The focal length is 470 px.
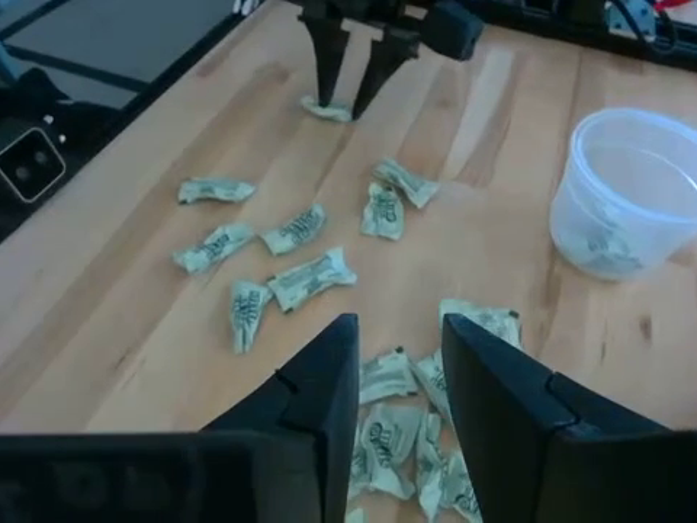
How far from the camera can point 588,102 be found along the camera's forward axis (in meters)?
0.47

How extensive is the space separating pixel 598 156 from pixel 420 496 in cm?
26.3

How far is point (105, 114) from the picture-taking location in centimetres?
42.9

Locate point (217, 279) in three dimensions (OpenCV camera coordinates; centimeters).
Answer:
(-9.0, 1.2, 33.0)

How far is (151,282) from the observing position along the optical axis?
32.7cm

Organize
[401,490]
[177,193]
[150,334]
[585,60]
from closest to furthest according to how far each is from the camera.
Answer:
1. [401,490]
2. [150,334]
3. [177,193]
4. [585,60]

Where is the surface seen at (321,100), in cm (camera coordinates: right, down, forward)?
(-2.4, -14.6, 43.2)

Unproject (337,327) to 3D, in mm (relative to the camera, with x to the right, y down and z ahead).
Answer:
(-2, 14, 99)

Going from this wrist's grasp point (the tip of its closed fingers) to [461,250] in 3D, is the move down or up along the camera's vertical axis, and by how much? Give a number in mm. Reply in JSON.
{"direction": "up", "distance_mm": 26}

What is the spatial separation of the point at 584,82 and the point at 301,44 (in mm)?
307

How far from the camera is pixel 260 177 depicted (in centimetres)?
39.0

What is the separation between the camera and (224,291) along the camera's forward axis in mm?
325

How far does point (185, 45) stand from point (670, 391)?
54.7cm

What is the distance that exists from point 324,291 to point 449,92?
10.44 inches

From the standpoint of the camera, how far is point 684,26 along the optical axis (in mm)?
524

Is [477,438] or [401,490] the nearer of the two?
[477,438]

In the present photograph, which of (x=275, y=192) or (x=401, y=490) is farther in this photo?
(x=275, y=192)

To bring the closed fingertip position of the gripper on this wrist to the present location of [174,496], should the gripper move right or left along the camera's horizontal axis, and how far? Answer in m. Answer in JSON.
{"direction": "left", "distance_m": 0.028}

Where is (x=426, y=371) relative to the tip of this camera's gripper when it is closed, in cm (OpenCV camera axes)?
(3.2, 4.8, 17.5)

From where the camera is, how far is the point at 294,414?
0.208 feet

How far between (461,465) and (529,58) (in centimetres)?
44.6

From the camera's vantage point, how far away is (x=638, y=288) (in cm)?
33.5

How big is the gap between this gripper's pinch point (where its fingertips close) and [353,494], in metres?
0.17

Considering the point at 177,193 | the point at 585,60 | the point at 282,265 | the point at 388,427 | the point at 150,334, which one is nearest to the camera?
the point at 388,427

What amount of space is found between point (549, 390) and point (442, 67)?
490 mm

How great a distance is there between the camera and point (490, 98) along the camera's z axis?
467mm

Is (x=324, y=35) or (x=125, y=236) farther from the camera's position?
(x=324, y=35)
